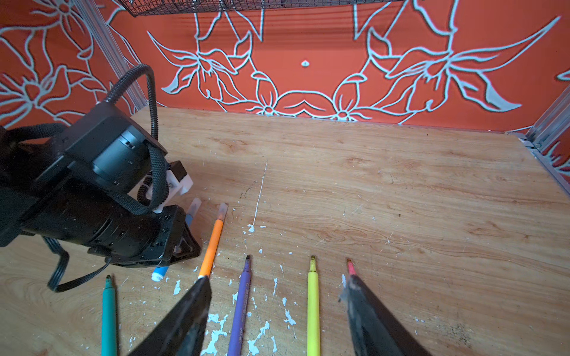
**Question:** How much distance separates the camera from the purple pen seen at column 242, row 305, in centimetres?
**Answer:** ~27.4 cm

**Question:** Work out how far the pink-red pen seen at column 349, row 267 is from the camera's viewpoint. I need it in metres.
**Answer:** ~0.298 m

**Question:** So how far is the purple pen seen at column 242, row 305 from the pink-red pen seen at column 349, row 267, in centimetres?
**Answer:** ~16.2 cm

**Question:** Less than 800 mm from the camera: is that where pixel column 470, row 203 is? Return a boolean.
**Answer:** true

